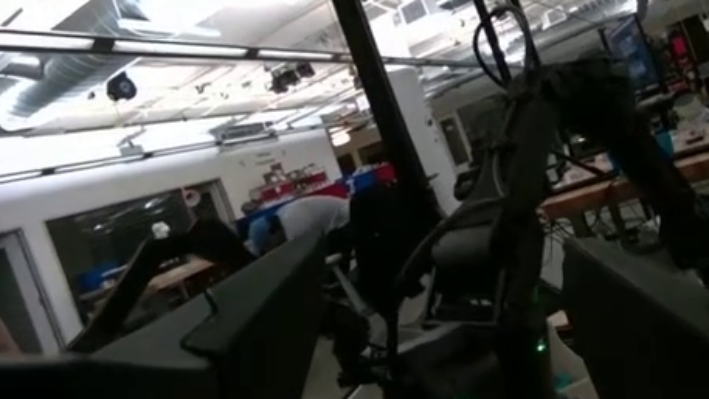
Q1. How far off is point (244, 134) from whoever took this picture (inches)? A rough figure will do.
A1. Roughly 223 in

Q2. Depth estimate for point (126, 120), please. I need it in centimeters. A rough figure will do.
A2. Roughly 540 cm

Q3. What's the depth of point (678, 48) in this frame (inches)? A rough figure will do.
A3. Roughly 181 in

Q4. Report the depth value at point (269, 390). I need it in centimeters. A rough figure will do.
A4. Roughly 8 cm

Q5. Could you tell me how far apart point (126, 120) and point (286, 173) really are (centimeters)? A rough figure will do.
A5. Roughly 171 cm

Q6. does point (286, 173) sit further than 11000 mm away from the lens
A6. Nope

